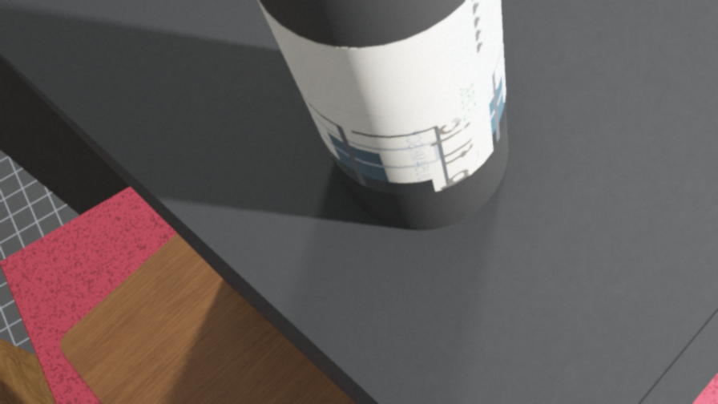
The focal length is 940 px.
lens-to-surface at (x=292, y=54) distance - 292 millimeters
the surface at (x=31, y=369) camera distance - 1214 millimeters
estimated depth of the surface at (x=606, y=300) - 379 millimeters
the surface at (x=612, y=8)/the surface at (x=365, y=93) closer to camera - the surface at (x=365, y=93)
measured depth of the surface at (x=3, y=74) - 1187 millimeters
